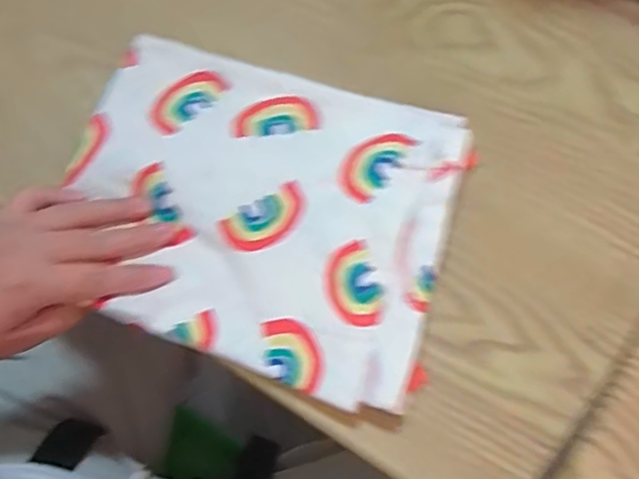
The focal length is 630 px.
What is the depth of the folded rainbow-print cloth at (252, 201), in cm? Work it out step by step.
Opposite edges: (63, 179), (437, 277)
Real span ~ 23.2 cm
Span in the image = sqrt((437 - 63)**2 + (277 - 179)**2) = 387 px
Distance = focal length * real span / span in the image = 630 * 23.2 / 387 = 37.8 cm
